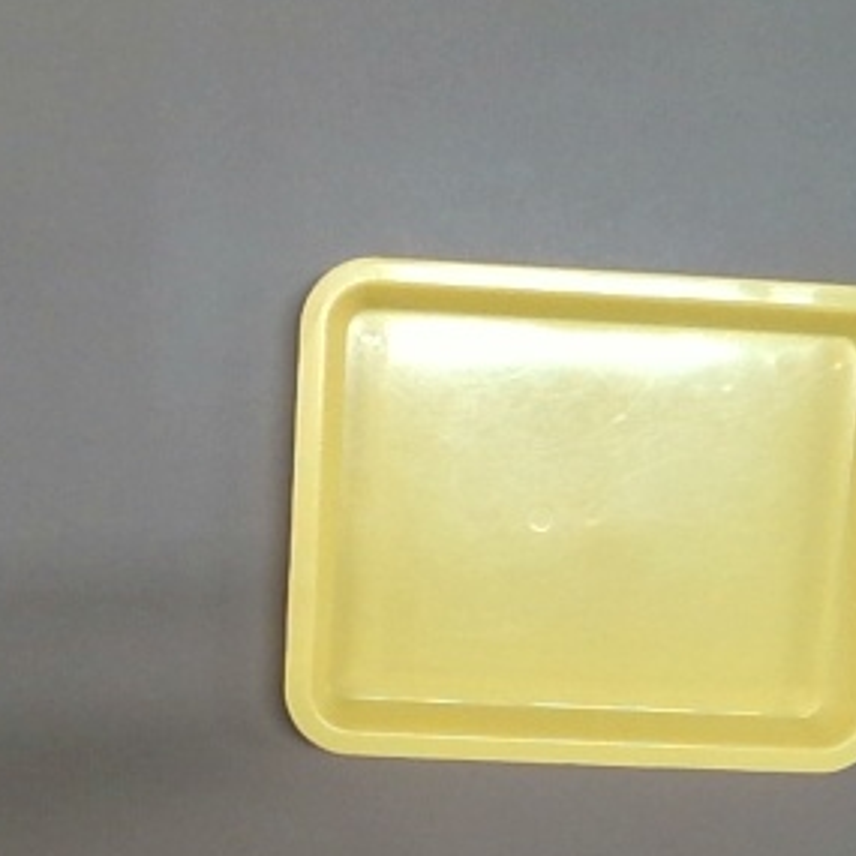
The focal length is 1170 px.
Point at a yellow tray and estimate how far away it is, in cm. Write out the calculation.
Position in the image: (599, 533)
Endpoints: (591, 760), (618, 274)
Apparent size = √((618 − 591)² + (760 − 274)²) = 487 px
True size ≈ 26.0 cm
Distance = focal length × true size / apparent size = 1170 × 26.0 / 487 = 62.5 cm
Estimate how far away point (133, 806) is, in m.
0.66
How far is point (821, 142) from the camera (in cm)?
61.7
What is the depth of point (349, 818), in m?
0.66
